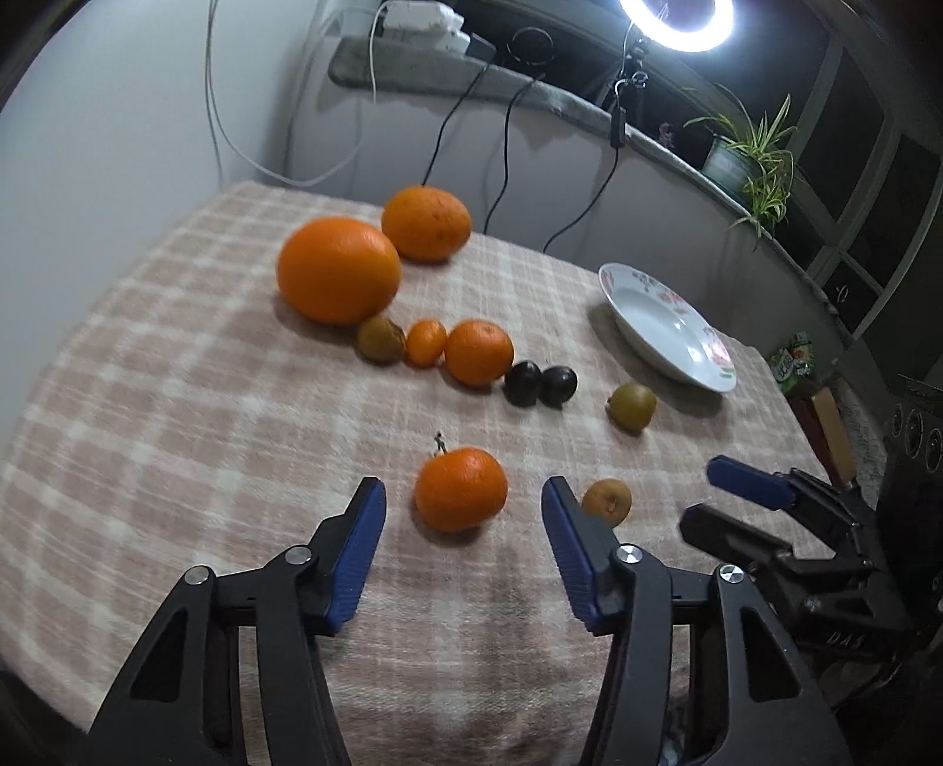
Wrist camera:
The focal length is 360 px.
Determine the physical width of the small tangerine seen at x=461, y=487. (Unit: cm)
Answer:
roughly 3.5 centimetres
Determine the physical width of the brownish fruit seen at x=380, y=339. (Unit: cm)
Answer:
roughly 2.8 centimetres
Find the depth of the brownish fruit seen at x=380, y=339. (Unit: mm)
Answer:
About 189 millimetres from the camera.
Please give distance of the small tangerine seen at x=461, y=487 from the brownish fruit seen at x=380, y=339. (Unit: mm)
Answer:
It's about 97 millimetres.
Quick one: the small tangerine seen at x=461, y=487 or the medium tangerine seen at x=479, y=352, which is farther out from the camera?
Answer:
the medium tangerine
